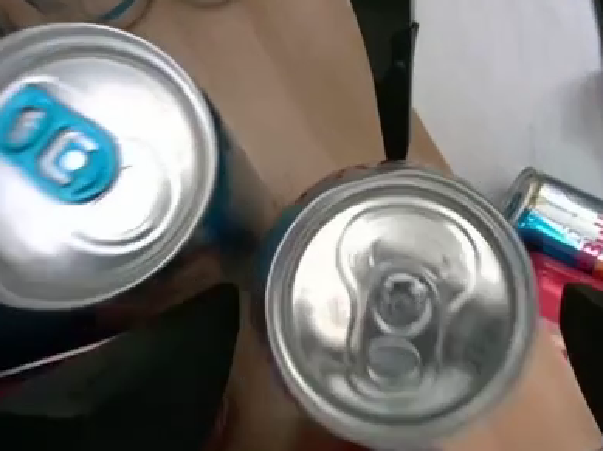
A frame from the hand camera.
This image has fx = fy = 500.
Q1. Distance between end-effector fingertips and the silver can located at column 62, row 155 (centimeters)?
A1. 7.1

